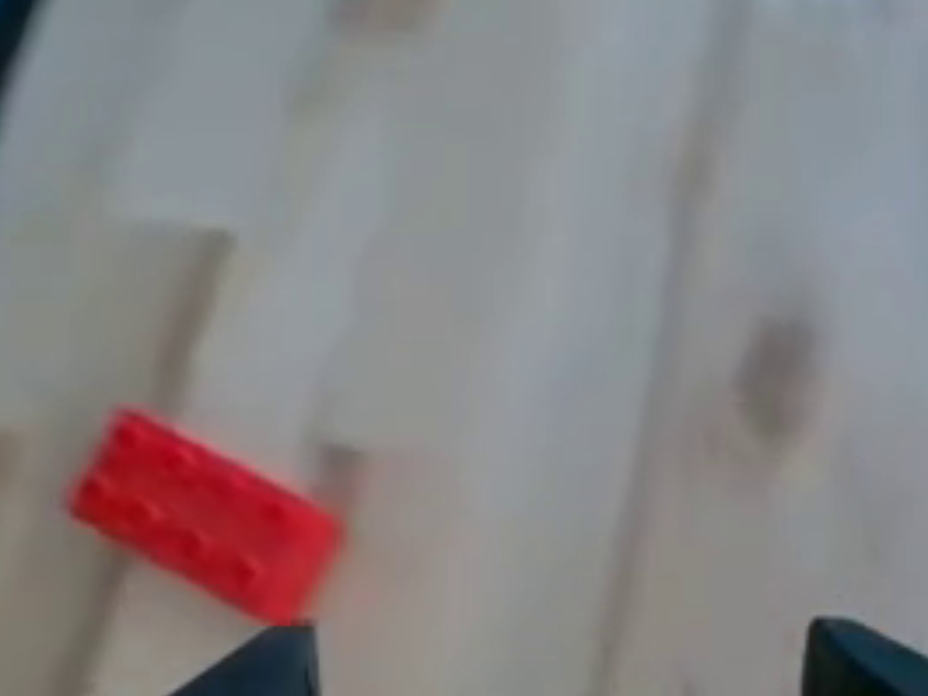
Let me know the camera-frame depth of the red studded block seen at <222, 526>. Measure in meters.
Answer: 0.278 meters.
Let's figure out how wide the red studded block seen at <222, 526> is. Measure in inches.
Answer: Somewhere near 1.3 inches.
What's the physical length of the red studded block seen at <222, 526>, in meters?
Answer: My estimate is 0.066 meters.
